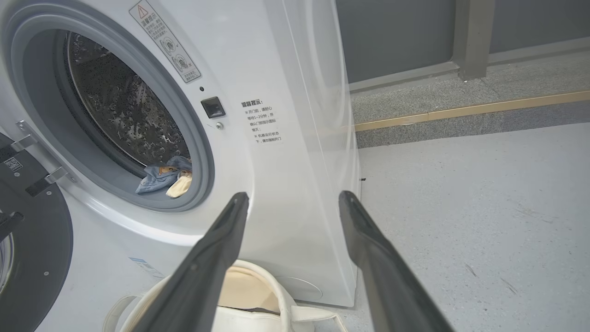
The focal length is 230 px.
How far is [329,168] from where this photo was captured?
1.033ft

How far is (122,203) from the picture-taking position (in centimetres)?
46.0

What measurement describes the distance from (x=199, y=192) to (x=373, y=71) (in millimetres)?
896

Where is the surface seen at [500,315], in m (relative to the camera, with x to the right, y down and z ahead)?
(0.380, 0.275, 0.397)

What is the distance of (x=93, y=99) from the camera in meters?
0.444

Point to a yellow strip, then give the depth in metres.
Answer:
(460, 111), 0.774 metres

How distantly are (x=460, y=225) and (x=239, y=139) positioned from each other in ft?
1.936

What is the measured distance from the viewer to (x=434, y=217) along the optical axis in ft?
1.977

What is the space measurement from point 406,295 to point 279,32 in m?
0.202

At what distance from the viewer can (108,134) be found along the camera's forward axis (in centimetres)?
46.2

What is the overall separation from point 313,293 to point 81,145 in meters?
0.522

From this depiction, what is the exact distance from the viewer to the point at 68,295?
730 mm

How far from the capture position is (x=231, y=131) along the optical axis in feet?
0.895

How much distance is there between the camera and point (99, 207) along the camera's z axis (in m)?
0.473

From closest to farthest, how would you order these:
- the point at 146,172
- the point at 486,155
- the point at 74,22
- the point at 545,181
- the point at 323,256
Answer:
the point at 74,22 < the point at 323,256 < the point at 146,172 < the point at 545,181 < the point at 486,155

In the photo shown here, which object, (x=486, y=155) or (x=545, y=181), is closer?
(x=545, y=181)

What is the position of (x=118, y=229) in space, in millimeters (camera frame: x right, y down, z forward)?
(-390, 141, 498)

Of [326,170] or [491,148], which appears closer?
[326,170]
